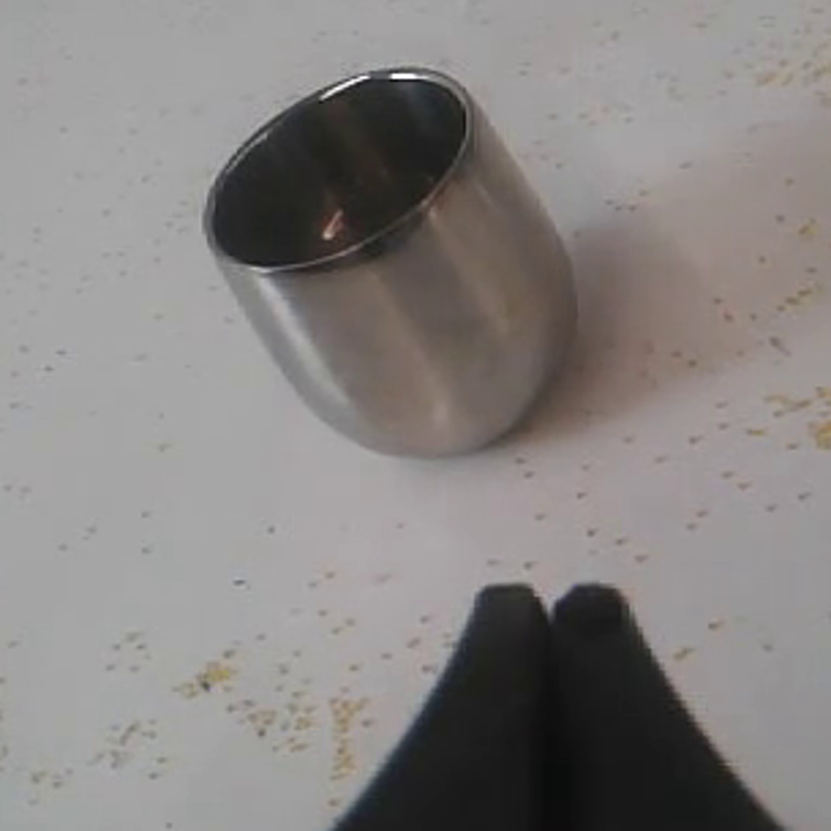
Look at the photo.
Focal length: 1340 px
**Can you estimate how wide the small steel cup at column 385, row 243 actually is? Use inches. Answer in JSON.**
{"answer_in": 2.7}

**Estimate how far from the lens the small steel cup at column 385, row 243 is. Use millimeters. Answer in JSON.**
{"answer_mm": 277}

